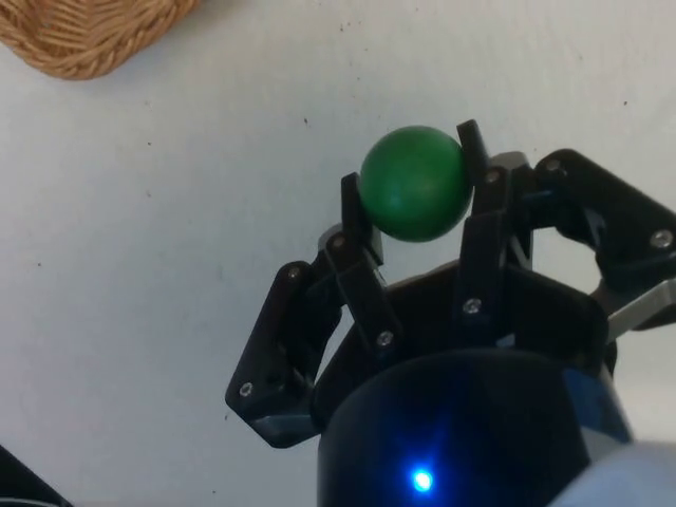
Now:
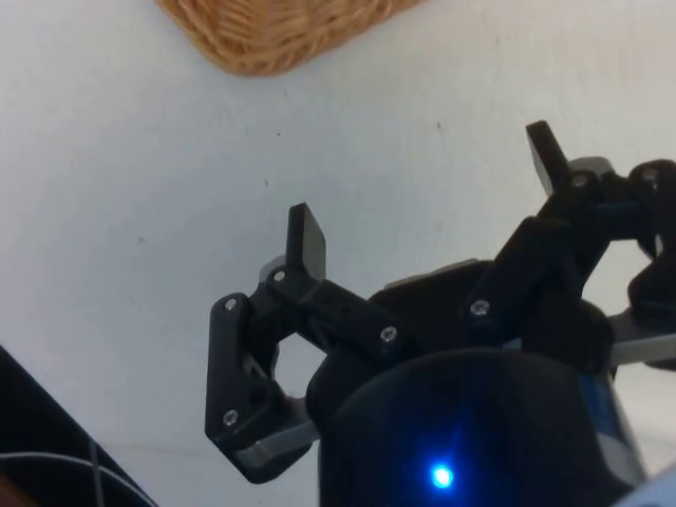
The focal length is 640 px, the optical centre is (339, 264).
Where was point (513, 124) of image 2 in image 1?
[379, 112]
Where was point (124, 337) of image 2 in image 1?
[44, 368]
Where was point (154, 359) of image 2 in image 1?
[79, 389]
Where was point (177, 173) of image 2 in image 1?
[59, 193]
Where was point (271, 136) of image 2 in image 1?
[142, 146]
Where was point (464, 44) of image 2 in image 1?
[310, 35]
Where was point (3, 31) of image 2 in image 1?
out of view
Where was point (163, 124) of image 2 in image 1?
[33, 143]
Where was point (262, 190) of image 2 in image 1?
[146, 203]
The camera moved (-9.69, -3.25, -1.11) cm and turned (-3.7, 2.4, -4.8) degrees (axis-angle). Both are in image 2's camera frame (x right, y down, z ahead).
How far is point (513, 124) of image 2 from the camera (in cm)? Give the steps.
In image 1: (379, 112)
Lens distortion: small
With the camera's turn undone = (379, 112) rotated by (3.7, -2.4, 4.8) degrees = (367, 71)
Disparity in x = 367 - 513 = -146 px
Pixels from centre = 367 - 339 = 28 px
Depth = (focal length * move right - pixels from centre * move ahead) / disparity = (640 * (-9.69) - 28 * (-1.11)) / (-146) = (-6201.6 - (-31.08)) / (-146) = -6170.52 / (-146) = 42.3 cm
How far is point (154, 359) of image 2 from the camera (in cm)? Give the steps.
In image 1: (79, 389)
Lens distortion: small
With the camera's turn undone = (79, 389) rotated by (3.7, -2.4, 4.8) degrees = (42, 325)
Disparity in x = 42 - 154 = -112 px
Pixels from centre = 42 - 339 = -297 px
Depth = (focal length * move right - pixels from centre * move ahead) / disparity = (640 * (-9.69) - (-297) * (-1.11)) / (-112) = (-6201.6 - 329.67) / (-112) = -6531.27 / (-112) = 58.3 cm
